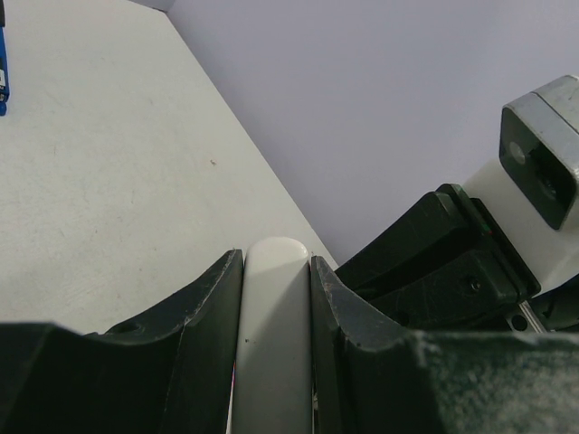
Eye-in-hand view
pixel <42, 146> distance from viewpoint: 39 centimeters
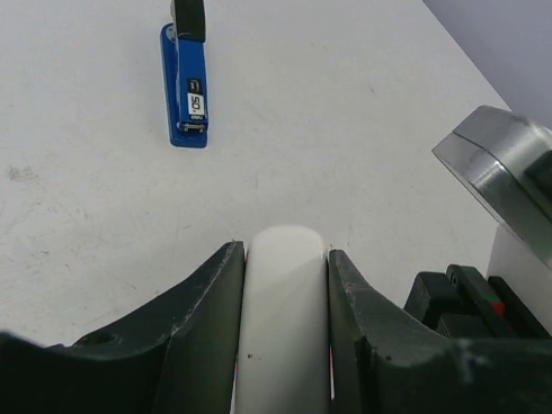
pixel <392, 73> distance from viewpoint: 57 centimeters
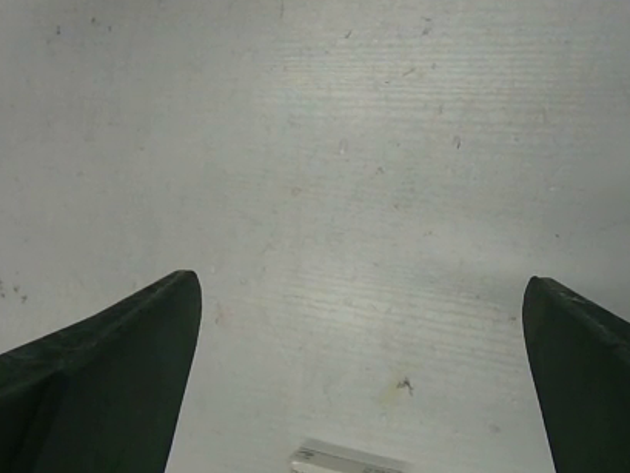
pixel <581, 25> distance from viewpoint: 24 centimeters
